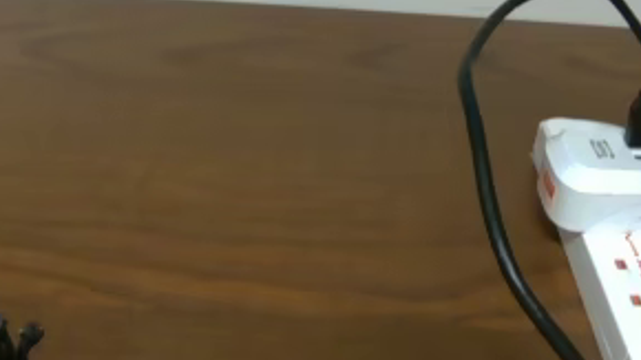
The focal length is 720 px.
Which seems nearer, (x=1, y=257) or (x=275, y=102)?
(x=1, y=257)

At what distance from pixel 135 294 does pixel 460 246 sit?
161 mm

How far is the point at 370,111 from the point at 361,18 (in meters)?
0.15

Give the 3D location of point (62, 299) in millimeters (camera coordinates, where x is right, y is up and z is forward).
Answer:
(-116, -53, 337)

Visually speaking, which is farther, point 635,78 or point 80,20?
point 80,20

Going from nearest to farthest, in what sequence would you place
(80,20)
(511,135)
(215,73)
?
(511,135) → (215,73) → (80,20)

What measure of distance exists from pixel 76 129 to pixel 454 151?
234 millimetres

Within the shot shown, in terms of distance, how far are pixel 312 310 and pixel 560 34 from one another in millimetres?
379

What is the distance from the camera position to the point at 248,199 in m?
0.40

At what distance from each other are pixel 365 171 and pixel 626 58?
0.904ft

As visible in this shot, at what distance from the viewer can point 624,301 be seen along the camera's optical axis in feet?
1.02

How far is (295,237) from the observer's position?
14.80 inches

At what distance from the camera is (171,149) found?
1.434ft

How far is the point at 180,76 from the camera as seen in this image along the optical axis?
51.3 cm

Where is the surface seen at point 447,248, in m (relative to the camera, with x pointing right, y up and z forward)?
(0.066, -0.035, 0.371)

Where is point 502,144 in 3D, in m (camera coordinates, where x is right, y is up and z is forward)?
(0.117, 0.023, 0.451)

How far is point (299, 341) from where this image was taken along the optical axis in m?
0.32

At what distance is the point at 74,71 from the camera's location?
0.51 metres

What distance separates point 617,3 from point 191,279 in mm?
440

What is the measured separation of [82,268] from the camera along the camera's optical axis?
35.5 cm

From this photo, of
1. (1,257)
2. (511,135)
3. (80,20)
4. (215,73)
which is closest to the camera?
(1,257)

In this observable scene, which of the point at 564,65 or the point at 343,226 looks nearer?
the point at 343,226

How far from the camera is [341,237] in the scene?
0.38 meters
